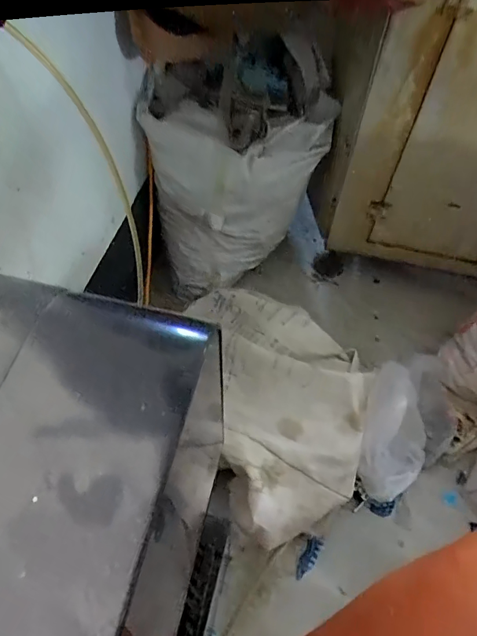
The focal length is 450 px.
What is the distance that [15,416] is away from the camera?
0.336 ft

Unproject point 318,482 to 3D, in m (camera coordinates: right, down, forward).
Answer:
(0.156, 0.323, 0.879)

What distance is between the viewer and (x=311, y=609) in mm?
938

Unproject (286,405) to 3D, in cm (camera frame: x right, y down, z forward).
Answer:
(10.1, 18.6, 94.8)

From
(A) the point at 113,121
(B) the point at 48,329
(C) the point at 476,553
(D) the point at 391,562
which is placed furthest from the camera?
(D) the point at 391,562

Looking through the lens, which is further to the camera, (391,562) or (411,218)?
(411,218)

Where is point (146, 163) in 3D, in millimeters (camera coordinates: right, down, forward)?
(-219, -368, 1064)

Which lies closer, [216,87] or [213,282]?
[216,87]

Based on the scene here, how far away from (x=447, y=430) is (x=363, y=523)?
0.312m

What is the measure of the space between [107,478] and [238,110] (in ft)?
3.058

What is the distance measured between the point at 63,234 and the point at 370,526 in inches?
36.05

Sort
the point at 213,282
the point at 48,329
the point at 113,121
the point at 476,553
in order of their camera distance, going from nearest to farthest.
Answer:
the point at 48,329, the point at 476,553, the point at 113,121, the point at 213,282

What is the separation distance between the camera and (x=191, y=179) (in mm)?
966

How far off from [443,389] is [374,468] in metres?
0.314

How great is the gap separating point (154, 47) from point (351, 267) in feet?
2.455

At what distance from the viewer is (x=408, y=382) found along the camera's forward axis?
962 millimetres

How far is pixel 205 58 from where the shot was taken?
85.5 cm

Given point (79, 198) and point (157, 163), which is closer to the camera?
point (79, 198)

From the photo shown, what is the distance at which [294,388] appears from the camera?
3.132 ft

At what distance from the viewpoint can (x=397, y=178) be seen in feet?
3.298

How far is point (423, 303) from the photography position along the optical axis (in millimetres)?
1371

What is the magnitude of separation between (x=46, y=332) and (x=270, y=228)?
39.48 inches

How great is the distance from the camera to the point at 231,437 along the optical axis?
2.752 feet
